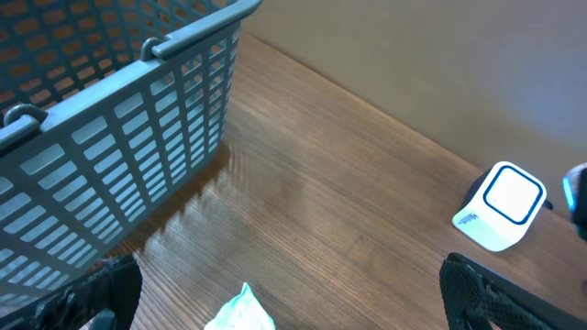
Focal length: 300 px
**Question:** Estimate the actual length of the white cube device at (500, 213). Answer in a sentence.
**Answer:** The physical length of the white cube device at (500, 213) comes to roughly 0.137 meters.

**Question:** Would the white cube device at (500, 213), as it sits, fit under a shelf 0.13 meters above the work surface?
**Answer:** yep

